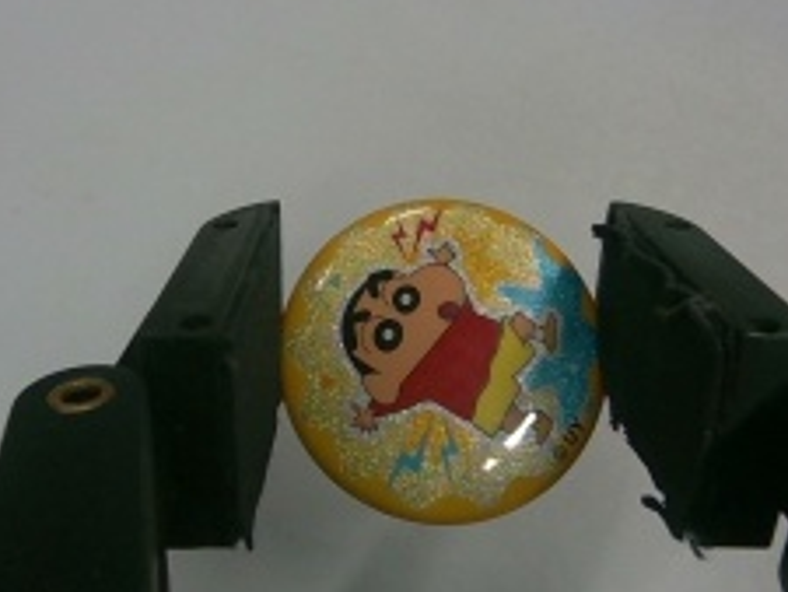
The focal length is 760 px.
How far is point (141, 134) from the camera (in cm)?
20.9
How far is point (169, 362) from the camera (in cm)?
7.1
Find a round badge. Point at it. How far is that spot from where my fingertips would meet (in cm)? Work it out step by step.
Where the fingertips would meet: at (439, 252), depth ≈ 11.2 cm
Round badge: at (439, 338), depth ≈ 8.9 cm
Ahead = object depth - fingertip depth = 8.9 - 11.2 = -2.3 cm
Right of the fingertips ≈ -0.2 cm
Down from the fingertips ≈ 1.0 cm
Straight-line distance = sqrt(ahead^2 + right^2 + down^2) = sqrt((-2.3)^2 + (-0.2)^2 + 1.0^2) = 2.5 cm
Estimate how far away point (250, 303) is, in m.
0.081
